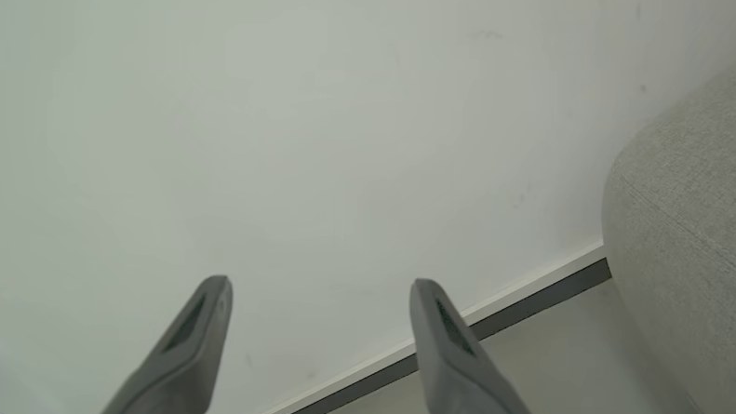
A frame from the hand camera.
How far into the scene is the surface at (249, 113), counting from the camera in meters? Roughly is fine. Its depth is about 0.64 meters.
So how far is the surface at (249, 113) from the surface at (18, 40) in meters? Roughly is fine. Straight line: 0.33 meters.
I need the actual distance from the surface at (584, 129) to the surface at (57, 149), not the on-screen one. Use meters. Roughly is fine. It's about 0.76 meters.
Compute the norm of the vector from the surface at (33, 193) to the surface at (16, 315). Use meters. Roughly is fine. ~0.29 meters
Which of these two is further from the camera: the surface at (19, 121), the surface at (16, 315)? Looks like the surface at (16, 315).
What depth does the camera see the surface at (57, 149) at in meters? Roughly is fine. 0.66 meters, roughly.
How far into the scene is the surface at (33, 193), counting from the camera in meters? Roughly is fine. The surface at (33, 193) sits about 0.69 meters away.
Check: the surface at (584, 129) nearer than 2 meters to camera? Yes
